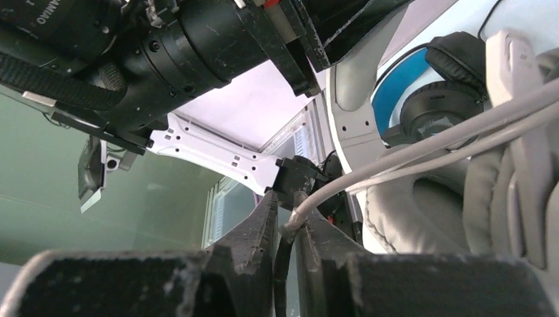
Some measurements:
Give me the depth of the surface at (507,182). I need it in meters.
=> 0.101m
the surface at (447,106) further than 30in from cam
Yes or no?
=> no
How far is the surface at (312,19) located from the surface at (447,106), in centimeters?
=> 26.7cm
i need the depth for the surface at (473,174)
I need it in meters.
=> 0.112m
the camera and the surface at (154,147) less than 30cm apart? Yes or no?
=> no
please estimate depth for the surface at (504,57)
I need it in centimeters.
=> 9.7cm
